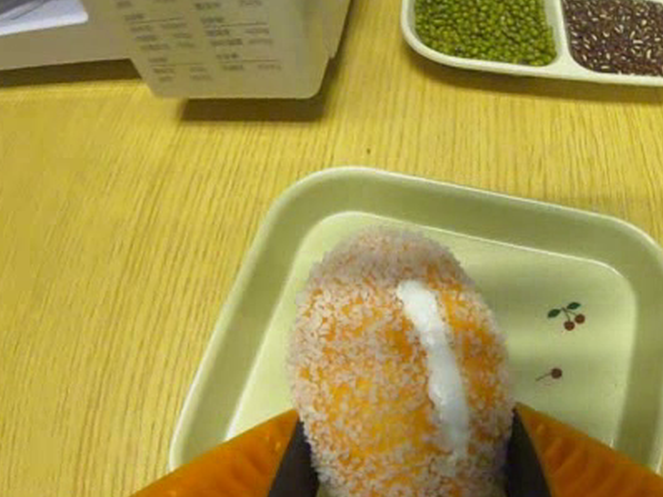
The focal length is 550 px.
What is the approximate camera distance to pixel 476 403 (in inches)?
4.53

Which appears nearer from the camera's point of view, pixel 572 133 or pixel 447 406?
pixel 447 406

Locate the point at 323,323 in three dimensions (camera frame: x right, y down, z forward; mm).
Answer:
(-2, 21, 127)

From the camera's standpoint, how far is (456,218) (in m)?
0.187

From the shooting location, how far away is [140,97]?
0.798 ft

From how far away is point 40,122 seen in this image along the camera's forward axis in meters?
0.248

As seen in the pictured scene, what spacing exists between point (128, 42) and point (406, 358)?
16.4 cm

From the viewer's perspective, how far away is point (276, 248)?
0.626ft

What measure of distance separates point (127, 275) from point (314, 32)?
0.129m

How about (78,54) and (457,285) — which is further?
(78,54)

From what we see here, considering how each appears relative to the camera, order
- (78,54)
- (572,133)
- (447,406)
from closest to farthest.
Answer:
(447,406), (572,133), (78,54)

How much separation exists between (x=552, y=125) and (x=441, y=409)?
148 millimetres

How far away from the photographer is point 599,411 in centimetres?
15.4

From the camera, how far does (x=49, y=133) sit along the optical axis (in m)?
0.243

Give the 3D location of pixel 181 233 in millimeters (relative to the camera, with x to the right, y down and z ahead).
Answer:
(-60, -6, 205)

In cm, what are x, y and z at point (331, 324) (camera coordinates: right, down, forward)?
(0.0, 2.1, 12.6)

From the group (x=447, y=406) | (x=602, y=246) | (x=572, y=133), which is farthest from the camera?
(x=572, y=133)

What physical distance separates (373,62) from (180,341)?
0.160 m

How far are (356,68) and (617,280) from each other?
0.153 meters

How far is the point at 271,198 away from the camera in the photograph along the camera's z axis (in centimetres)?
20.7

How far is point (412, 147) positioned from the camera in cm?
20.6

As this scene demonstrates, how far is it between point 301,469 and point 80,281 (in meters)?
0.134

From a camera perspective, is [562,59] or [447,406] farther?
[562,59]
